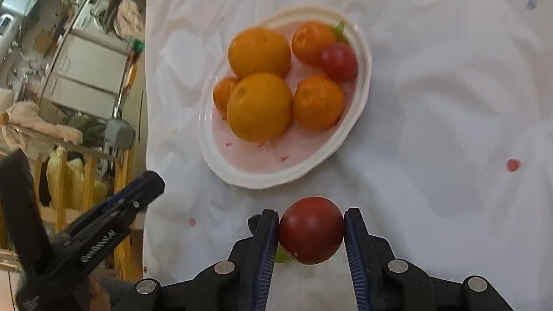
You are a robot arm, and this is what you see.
**Given the cloth at (x=517, y=34) and the red tomato at (x=311, y=228), return the one farther from the camera. Answer in a sentence.**
The farther one is the cloth.

**Tell me how wide the red tomato at (x=311, y=228) is. Tell me briefly.**
Approximately 32 mm.

